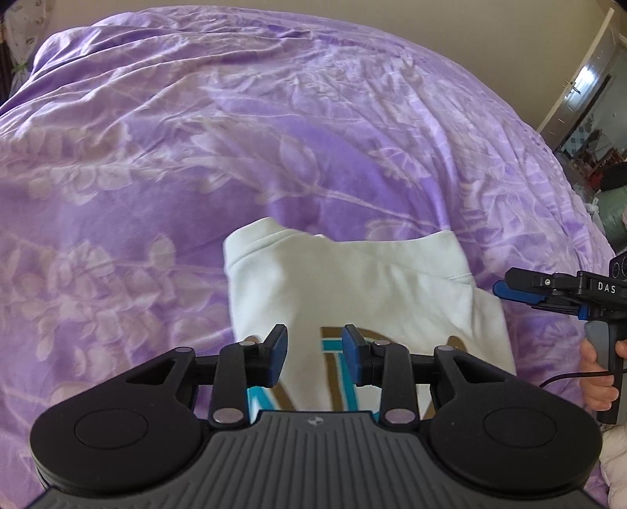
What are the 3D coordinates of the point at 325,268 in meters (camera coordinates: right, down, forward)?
(0.008, 0.005, 0.222)

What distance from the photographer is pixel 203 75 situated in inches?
14.01

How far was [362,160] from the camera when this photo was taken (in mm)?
333

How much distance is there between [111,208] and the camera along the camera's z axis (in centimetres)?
21.2

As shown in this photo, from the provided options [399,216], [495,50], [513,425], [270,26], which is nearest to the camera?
[513,425]

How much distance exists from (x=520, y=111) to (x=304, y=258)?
2.691 m

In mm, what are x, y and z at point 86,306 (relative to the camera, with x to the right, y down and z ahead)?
(-171, 34, 170)

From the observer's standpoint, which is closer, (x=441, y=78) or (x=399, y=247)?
(x=399, y=247)

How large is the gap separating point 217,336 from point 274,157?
19.6 cm

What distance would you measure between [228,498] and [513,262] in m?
0.397

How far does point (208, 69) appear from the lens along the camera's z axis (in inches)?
14.54

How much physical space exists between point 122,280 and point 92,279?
0.027 meters

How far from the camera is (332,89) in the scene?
432mm

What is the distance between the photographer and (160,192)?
0.234m

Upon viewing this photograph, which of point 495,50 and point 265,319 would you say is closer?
point 265,319

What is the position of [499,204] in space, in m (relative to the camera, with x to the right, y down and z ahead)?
(0.283, -0.086, 0.378)

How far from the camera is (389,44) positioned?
0.709 metres

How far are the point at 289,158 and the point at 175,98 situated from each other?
179 mm

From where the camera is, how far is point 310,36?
60.9cm

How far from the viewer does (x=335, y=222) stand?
0.949ft

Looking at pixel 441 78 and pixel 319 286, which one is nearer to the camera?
pixel 319 286

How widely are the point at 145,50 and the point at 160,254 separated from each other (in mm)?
423

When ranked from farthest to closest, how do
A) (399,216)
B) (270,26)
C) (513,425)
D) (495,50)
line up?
(495,50) → (270,26) → (399,216) → (513,425)
